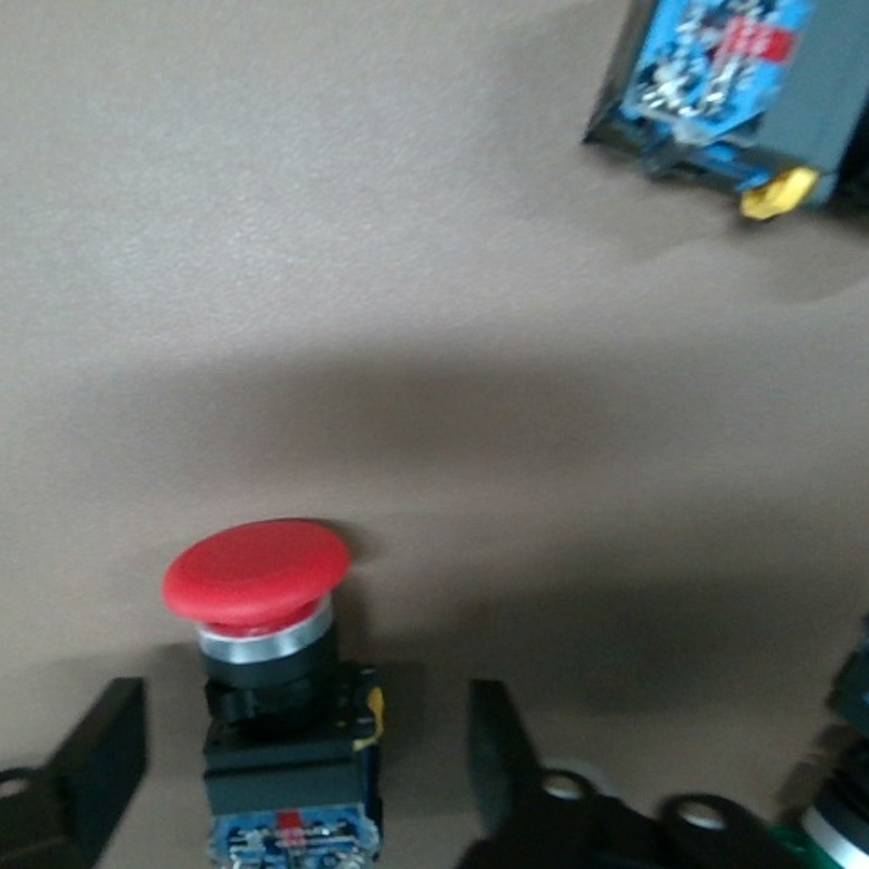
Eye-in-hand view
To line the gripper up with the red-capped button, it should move 1 cm to the left and 4 cm up.
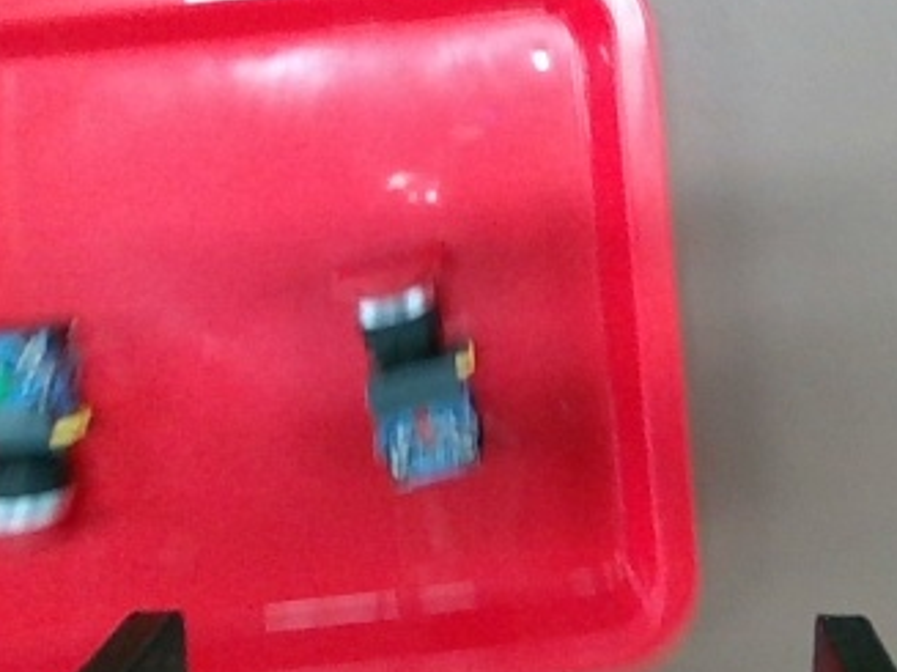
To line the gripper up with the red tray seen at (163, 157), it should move 13 cm to the left and 7 cm up.
